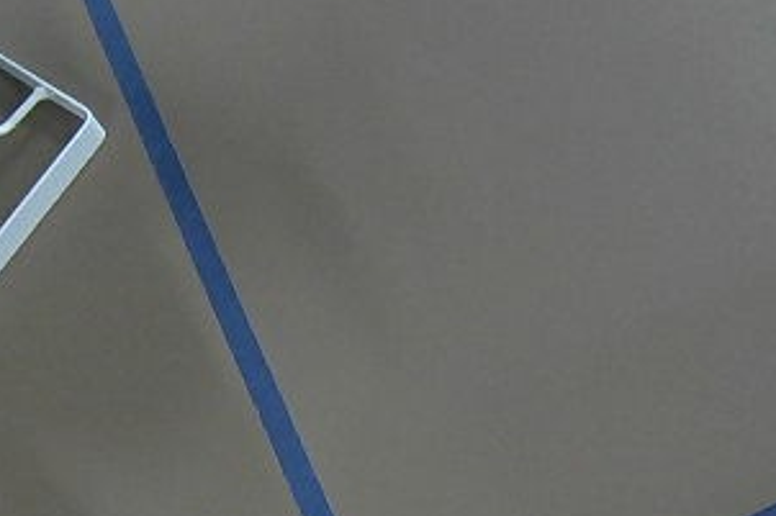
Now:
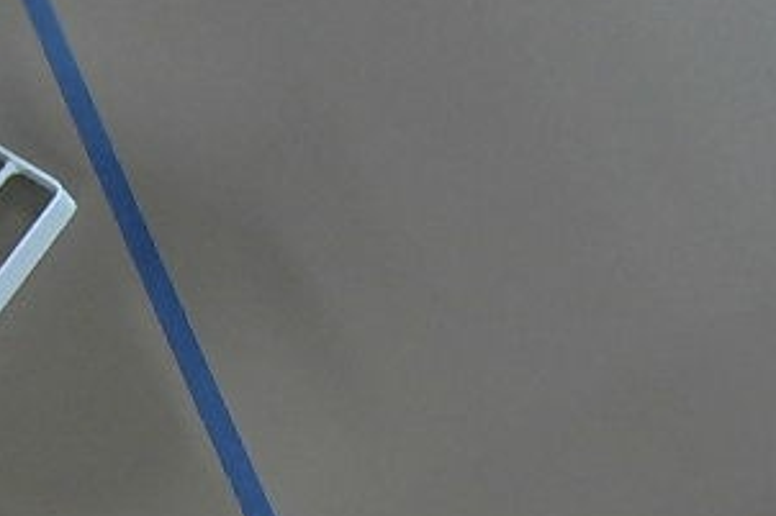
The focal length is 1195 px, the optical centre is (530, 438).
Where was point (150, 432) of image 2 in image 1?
[178, 359]
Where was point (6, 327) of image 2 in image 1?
[34, 250]
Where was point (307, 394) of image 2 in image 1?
[338, 324]
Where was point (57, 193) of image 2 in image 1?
[86, 120]
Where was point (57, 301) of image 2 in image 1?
[86, 226]
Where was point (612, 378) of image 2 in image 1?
[649, 315]
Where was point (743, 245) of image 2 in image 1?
out of view
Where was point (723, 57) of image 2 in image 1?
out of view
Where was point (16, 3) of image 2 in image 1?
out of view
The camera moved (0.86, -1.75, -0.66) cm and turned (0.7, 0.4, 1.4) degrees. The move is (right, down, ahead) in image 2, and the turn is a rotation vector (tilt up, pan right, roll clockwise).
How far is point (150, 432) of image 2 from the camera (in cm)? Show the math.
In image 1: (178, 359)
Lens distortion: small
Corrected for the turn = (178, 359) rotated by (-0.7, -0.4, -1.4) degrees = (168, 382)
Disparity in y = 382 - 432 = -50 px
Pixels from centre = 382 - 438 = -56 px
Depth = (focal length * move down - pixels from centre * move ahead) / disparity = (1195 * (-1.75) - (-56) * (-0.66)) / (-50) = (-2091.25 - 36.96) / (-50) = -2128.21 / (-50) = 42.6 cm
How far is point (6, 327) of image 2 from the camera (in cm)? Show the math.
In image 1: (34, 250)
Lens distortion: small
Corrected for the turn = (34, 250) rotated by (-0.7, -0.4, -1.4) degrees = (21, 277)
Disparity in y = 277 - 327 = -50 px
Pixels from centre = 277 - 438 = -161 px
Depth = (focal length * move down - pixels from centre * move ahead) / disparity = (1195 * (-1.75) - (-161) * (-0.66)) / (-50) = (-2091.25 - 106.26) / (-50) = -2197.51 / (-50) = 44.0 cm
